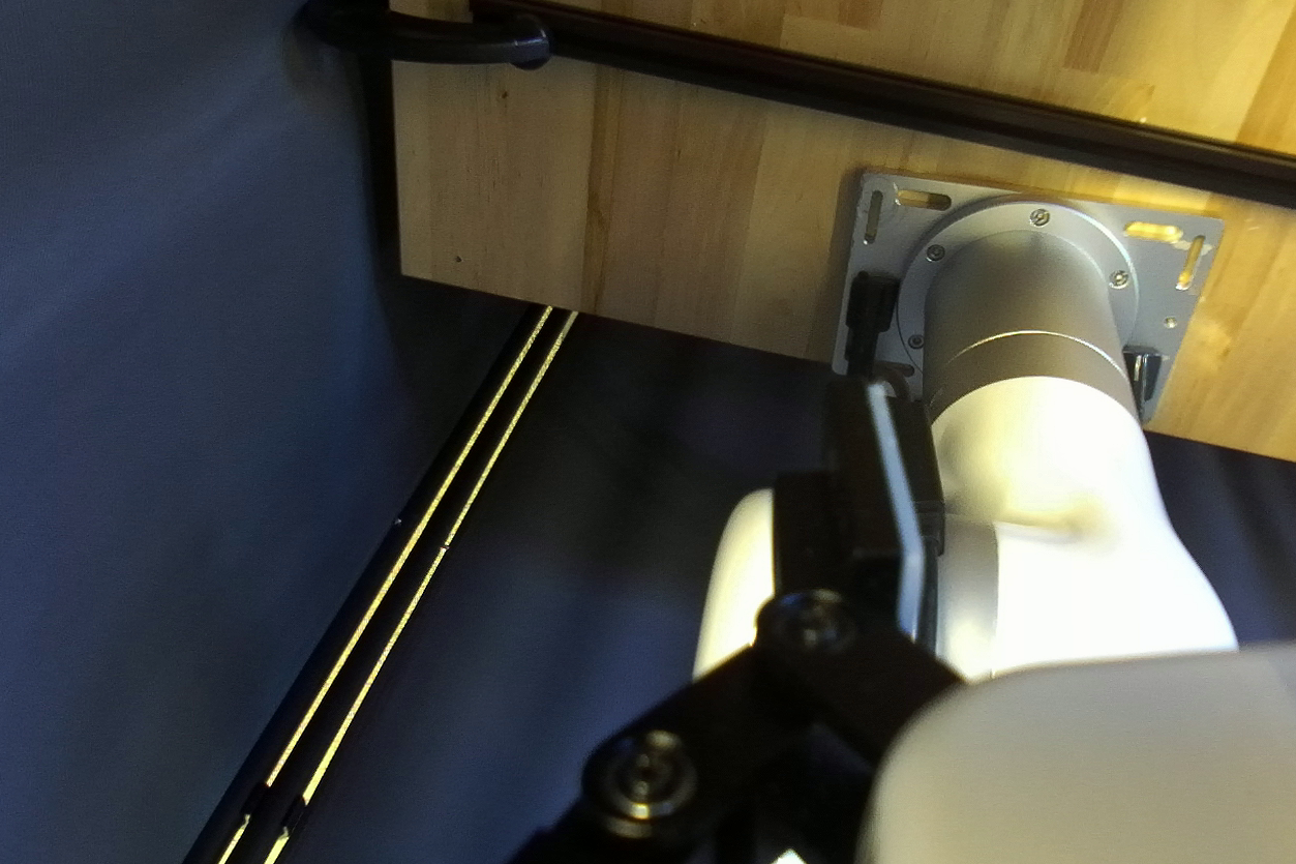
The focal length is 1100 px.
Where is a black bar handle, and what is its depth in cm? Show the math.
Position in the image: (353, 25)
Opposite edges: (299, 13), (551, 51)
Size in the image = sqrt((551 - 299)**2 + (51 - 13)**2) = 255 px
Actual size ~ 12.0 cm
Depth = focal length * actual size / size in the image = 1100 * 12.0 / 255 = 51.8 cm
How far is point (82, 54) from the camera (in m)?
0.385
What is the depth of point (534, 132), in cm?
57.7
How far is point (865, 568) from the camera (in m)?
0.109
